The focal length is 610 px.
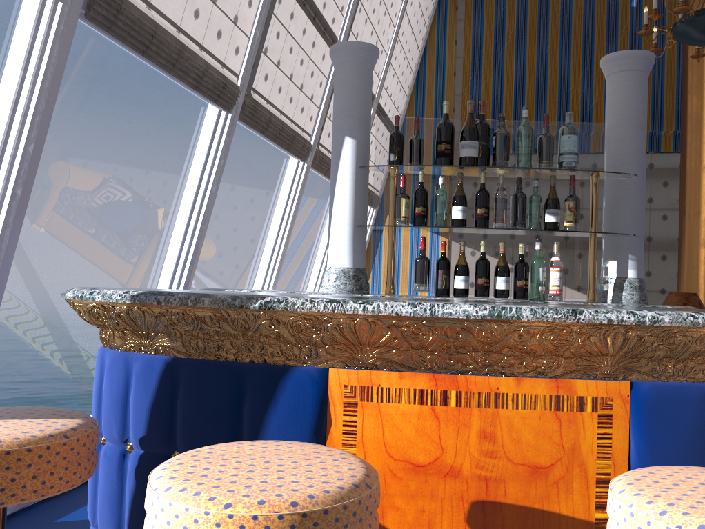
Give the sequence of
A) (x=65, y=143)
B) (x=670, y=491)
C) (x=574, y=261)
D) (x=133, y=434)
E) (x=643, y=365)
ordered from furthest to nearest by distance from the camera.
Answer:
1. (x=65, y=143)
2. (x=574, y=261)
3. (x=133, y=434)
4. (x=643, y=365)
5. (x=670, y=491)

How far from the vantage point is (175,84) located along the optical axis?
84.3 ft

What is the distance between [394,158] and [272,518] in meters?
2.05

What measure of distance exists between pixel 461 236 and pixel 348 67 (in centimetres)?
91

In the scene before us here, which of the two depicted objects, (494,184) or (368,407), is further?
(494,184)

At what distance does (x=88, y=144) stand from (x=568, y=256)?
78.1ft

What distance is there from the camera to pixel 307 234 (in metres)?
29.0

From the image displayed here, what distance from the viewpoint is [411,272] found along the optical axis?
2768 mm

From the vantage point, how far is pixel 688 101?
19.2ft

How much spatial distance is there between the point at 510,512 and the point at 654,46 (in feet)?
15.3

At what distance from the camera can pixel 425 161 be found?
2786mm

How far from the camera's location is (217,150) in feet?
12.7

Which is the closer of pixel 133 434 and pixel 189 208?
pixel 133 434

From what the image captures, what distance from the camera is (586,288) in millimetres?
2728

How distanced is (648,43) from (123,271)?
2111 cm

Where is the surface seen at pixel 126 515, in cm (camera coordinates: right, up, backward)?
(-58, -65, -158)

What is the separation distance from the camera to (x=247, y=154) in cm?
2728

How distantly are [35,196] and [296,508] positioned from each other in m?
24.1

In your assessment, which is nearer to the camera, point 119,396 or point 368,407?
point 368,407

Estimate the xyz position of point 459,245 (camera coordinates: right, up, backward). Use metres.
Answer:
(0.48, 0.08, -2.76)

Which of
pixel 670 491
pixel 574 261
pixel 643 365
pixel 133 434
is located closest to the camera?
pixel 670 491

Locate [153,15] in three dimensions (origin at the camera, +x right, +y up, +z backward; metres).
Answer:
(-0.94, 1.18, -2.92)

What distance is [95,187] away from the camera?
23.5m
